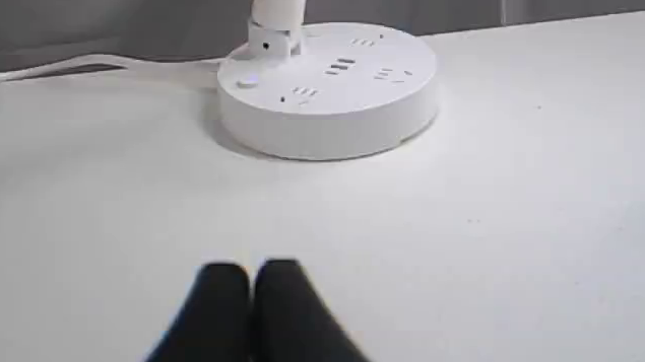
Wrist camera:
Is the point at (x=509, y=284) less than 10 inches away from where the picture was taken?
No
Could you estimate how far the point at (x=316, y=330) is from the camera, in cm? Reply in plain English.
The point at (x=316, y=330) has a depth from the camera of 9.7 centimeters.
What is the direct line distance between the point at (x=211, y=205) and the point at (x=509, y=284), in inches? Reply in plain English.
The actual distance between the point at (x=211, y=205) and the point at (x=509, y=284) is close to 6.8 inches.
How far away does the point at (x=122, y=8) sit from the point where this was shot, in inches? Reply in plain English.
Looking through the camera, the point at (x=122, y=8) is about 57.1 inches away.
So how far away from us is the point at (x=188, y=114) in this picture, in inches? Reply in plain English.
The distance between the lens and the point at (x=188, y=114) is 24.7 inches.
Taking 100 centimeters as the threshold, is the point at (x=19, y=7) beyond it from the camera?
Yes
